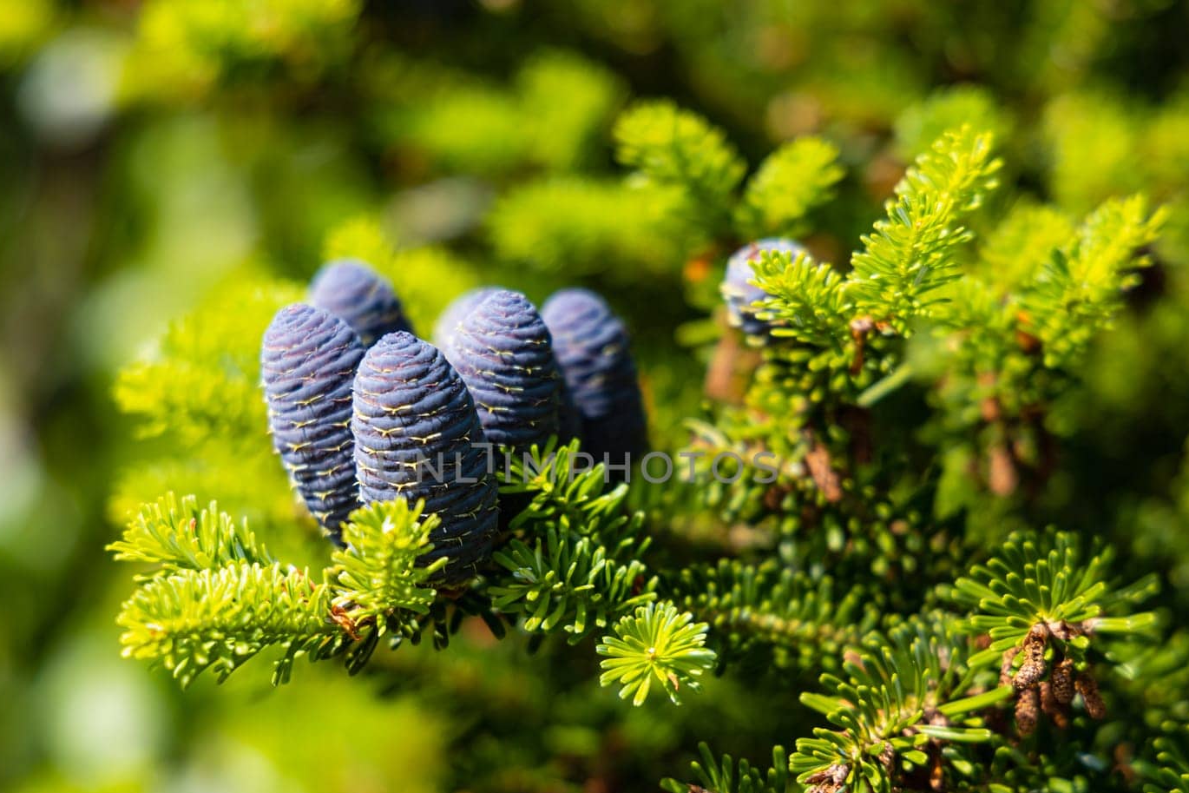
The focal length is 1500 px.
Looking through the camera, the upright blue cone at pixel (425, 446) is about three hundred thirty millimetres away.
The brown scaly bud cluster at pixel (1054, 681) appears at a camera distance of three hundred twenty-nine millimetres.
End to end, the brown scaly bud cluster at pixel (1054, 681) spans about twenty-two millimetres.
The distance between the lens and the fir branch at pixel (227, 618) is three hundred fourteen millimetres.
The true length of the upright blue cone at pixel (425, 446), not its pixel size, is fifty-four millimetres.
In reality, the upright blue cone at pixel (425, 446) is twenty-nine millimetres wide.
